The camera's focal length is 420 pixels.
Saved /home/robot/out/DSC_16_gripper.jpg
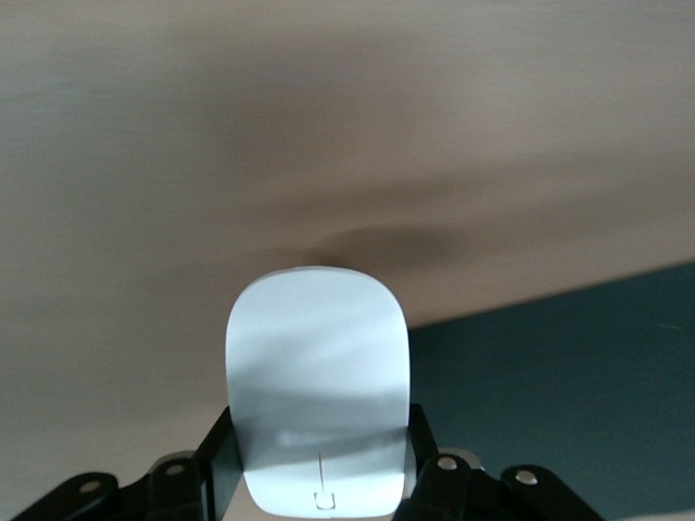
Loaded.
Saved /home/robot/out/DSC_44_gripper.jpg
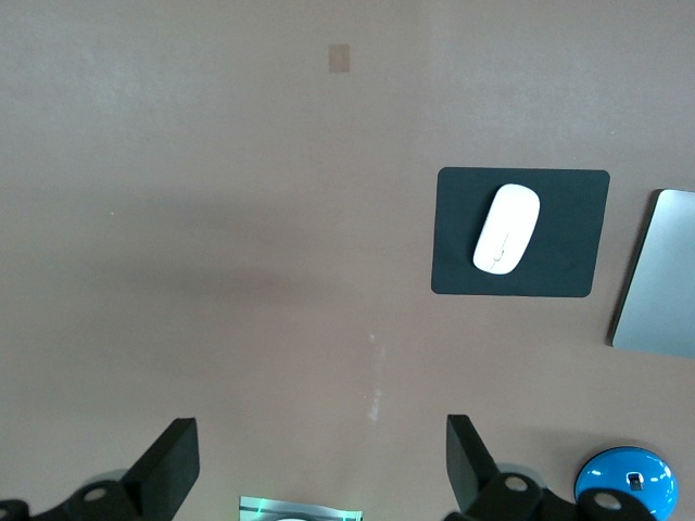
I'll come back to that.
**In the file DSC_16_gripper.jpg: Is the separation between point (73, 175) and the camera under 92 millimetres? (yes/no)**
no

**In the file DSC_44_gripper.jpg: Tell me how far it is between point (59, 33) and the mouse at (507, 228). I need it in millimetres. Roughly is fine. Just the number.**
576

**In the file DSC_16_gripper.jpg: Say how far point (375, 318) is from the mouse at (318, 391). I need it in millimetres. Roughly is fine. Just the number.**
32

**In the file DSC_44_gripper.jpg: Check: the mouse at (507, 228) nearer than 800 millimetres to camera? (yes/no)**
yes

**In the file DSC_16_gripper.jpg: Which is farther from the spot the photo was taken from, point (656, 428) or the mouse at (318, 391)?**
point (656, 428)

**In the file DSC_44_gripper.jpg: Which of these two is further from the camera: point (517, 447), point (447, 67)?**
point (517, 447)

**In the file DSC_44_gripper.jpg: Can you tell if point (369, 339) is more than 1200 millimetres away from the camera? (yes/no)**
no

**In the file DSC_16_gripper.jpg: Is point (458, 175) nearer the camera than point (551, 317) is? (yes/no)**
yes

